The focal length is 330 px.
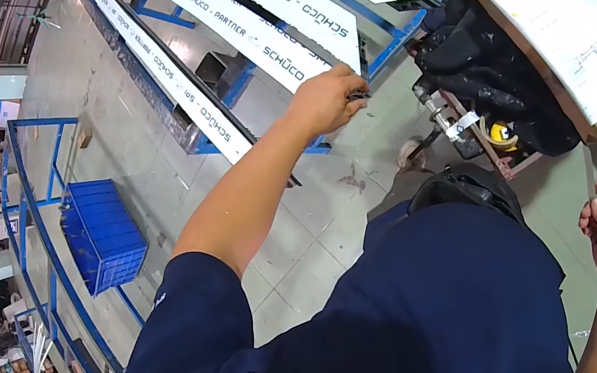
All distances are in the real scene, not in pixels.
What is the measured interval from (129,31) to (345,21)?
71.6cm

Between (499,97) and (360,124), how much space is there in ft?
2.954

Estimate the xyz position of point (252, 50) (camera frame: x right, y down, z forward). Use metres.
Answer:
(-0.097, -0.283, 0.646)

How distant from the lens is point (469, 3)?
21.50 inches

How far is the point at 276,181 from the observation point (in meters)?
0.433

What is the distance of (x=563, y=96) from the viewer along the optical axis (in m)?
0.439

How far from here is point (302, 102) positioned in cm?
47.0

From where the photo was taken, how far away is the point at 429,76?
2.019 feet

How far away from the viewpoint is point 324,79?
0.491 m

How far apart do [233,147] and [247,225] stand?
0.322 m

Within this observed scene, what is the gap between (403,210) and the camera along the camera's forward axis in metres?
0.565

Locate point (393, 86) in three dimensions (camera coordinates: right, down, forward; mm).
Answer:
(394, -430, 1330)

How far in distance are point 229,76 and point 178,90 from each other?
136 millimetres

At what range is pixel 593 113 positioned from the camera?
0.373 metres

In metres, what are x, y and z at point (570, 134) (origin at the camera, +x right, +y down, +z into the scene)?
(0.508, -0.117, 0.471)

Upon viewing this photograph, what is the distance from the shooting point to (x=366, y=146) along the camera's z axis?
143.6 cm
